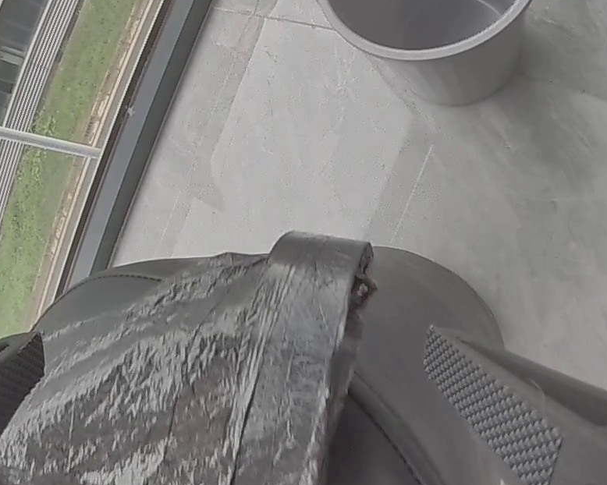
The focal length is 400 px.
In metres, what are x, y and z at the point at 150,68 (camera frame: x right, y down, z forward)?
(-0.311, -0.352, 0.735)

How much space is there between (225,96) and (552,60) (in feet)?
1.784

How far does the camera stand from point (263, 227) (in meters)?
0.669

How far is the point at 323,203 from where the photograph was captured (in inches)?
24.70

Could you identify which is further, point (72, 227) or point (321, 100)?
point (72, 227)

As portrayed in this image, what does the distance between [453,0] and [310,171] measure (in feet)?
1.121

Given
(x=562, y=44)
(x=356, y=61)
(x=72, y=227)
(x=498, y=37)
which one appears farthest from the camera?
(x=72, y=227)

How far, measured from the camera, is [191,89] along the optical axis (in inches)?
29.21

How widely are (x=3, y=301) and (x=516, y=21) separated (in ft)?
3.239

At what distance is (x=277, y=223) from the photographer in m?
0.659

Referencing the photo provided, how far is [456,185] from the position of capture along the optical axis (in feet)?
1.787

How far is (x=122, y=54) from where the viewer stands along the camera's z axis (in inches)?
27.59

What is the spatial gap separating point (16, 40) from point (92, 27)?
155 millimetres

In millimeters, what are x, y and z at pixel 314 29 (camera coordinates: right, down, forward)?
(28, -358, 627)

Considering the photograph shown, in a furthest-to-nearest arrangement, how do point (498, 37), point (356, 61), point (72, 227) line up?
point (72, 227) → point (356, 61) → point (498, 37)

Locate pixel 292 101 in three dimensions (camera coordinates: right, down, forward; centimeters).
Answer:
(-1.4, -23.2, 64.8)

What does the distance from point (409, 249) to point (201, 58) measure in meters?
0.537

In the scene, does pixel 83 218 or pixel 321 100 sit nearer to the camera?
pixel 321 100

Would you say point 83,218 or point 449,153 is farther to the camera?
point 83,218

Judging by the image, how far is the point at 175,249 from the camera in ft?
2.455

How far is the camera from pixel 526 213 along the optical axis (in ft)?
1.660

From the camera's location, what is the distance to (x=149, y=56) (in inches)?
29.07

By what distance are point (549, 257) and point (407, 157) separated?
232 millimetres
